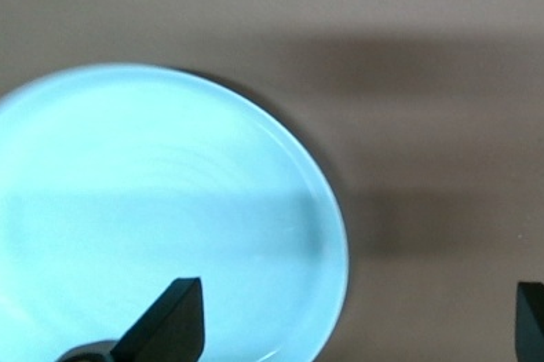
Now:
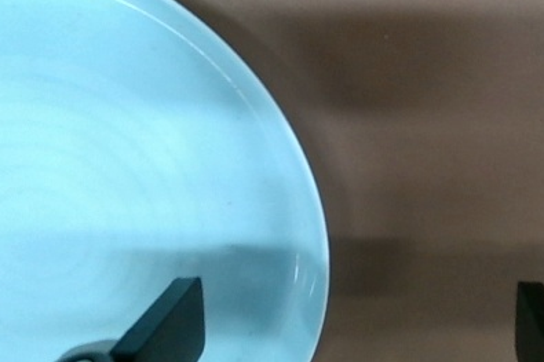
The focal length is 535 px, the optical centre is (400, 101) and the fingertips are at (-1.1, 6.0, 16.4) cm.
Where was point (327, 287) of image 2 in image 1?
[347, 243]
